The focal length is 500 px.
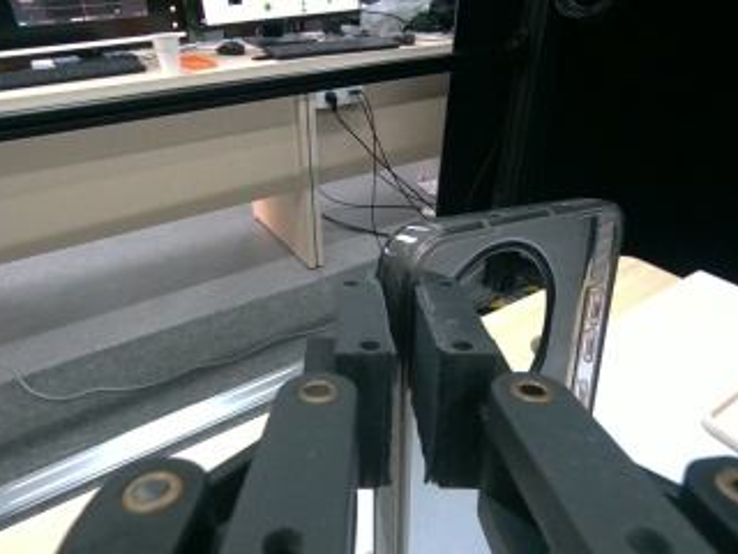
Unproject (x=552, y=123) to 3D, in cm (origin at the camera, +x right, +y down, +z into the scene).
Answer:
(51.3, -43.0, 141.7)

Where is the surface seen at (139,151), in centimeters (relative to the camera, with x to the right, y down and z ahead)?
(-65.6, -35.9, 140.4)

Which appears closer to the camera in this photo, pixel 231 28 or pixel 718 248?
pixel 718 248

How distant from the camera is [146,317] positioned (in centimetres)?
169.7

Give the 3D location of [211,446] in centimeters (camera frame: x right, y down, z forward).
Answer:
(-14.2, 15.2, 44.3)

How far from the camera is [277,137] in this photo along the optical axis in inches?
63.25

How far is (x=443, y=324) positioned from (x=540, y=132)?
148.8cm

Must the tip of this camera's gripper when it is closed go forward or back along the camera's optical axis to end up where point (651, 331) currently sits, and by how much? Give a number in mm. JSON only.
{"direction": "forward", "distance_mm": 425}

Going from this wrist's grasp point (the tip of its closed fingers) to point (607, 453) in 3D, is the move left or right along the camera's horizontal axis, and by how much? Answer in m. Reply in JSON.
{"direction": "right", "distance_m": 0.022}

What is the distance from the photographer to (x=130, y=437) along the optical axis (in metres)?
1.281

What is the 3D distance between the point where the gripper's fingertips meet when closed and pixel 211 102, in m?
0.953

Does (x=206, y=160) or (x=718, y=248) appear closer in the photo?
(x=718, y=248)

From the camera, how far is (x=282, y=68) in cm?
103.9

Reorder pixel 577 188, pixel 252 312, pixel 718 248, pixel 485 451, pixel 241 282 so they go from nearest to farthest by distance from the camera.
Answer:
1. pixel 485 451
2. pixel 718 248
3. pixel 577 188
4. pixel 252 312
5. pixel 241 282

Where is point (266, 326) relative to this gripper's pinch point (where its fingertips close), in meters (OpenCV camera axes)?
(-0.346, 0.156, 1.535)

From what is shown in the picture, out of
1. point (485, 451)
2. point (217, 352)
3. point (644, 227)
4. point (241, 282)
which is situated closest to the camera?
point (485, 451)

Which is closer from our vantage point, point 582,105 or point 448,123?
point 582,105

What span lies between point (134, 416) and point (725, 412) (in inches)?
52.58

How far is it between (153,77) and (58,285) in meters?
1.000

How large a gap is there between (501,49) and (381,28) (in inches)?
27.25

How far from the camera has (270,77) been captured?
1.003m

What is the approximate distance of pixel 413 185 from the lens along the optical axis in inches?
88.31

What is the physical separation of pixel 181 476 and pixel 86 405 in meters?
1.563

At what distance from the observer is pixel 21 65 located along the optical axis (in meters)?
1.468

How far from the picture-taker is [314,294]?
5.893 feet

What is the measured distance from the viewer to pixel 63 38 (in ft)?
4.893

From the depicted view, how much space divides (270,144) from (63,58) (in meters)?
0.688
